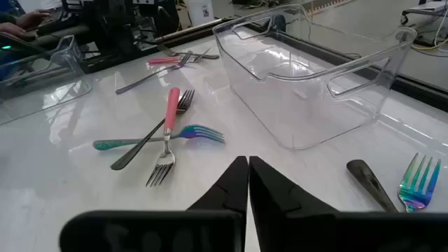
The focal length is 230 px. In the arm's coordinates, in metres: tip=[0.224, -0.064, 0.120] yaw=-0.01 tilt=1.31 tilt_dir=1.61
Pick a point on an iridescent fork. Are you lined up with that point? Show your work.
Iridescent fork: at (418, 183)
Spot straight below the gripper: below the picture
Error right in the picture ≈ 0.153 m
Error up in the picture ≈ 0.064 m
Picture right, in the arm's axes = (cos(yaw), sin(yaw)) = (cos(-0.01), sin(-0.01)) = (1.000, -0.010)
Picture up, in the arm's axes = (-sin(yaw), cos(yaw)) = (0.010, 1.000)
Move = error right × picture right + error up × picture up = 0.153 × (1.000, -0.010) + 0.064 × (0.010, 1.000) = (0.154, 0.062) m
Target = tip + move = (0.224, -0.064) + (0.154, 0.062) = (0.378, -0.002) m
Distance to move = √(0.154² + 0.062²) = 0.166 m
Lined up (within 0.02 m)? 0.166 ≥ 0.02, so no
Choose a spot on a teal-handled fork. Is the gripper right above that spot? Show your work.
Teal-handled fork: at (157, 138)
Spot straight below the gripper: below the picture
Error right in the picture ≈ -0.133 m
Error up in the picture ≈ 0.179 m
Picture right, in the arm's axes = (cos(yaw), sin(yaw)) = (cos(-0.01), sin(-0.01)) = (1.000, -0.010)
Picture up, in the arm's axes = (-sin(yaw), cos(yaw)) = (0.010, 1.000)
Move = error right × picture right + error up × picture up = -0.133 × (1.000, -0.010) + 0.179 × (0.010, 1.000) = (-0.131, 0.180) m
Target = tip + move = (0.224, -0.064) + (-0.131, 0.180) = (0.093, 0.116) m
Distance to move = √((-0.131)² + 0.180²) = 0.223 m
Lined up (within 0.02 m)? 0.223 ≥ 0.02, so no
